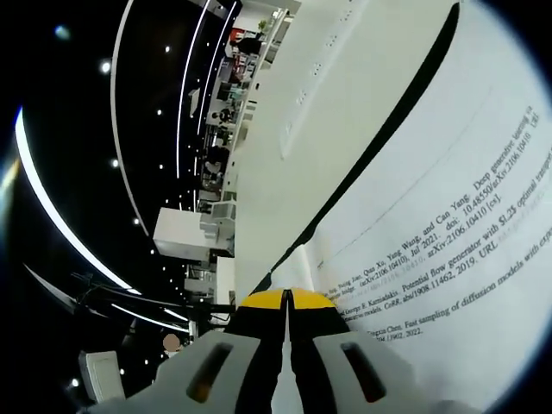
how far away is the spot at (301,134) from the spot at (388,157)
Answer in centimetres. -> Approx. 15.1 cm.
Between the spot at (403,141) and the spot at (194,332), which is nearer the lens? -> The spot at (403,141).
Depth-wise, the spot at (348,78) or the spot at (388,157): which comes first? -> The spot at (388,157).
Can you tell me whether the spot at (378,210) or the spot at (366,101) is closer to the camera? -> The spot at (378,210).
Is the spot at (301,134) at less than 11 cm from the camera? Reply YES or NO. -> NO.
How far is the spot at (194,332) located from the spot at (403,141), in centimetres? -> Approx. 50.9 cm.
